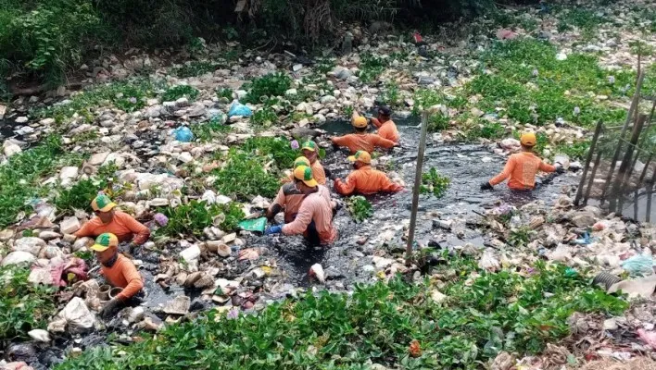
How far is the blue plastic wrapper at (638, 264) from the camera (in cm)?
460.9
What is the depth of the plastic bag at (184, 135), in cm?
816.4
